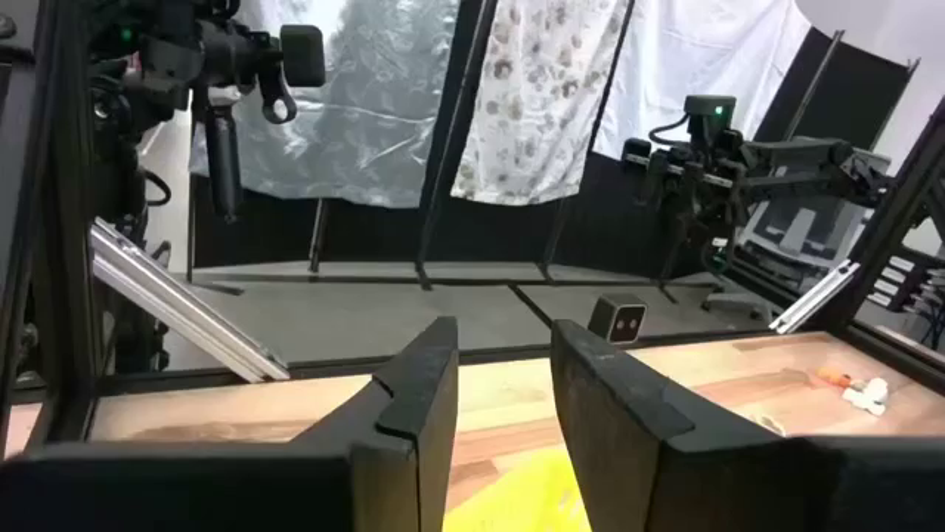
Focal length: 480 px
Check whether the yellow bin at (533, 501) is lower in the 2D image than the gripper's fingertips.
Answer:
yes
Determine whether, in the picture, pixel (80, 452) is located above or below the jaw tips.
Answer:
below
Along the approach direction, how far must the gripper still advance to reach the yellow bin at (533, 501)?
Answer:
12.2 cm
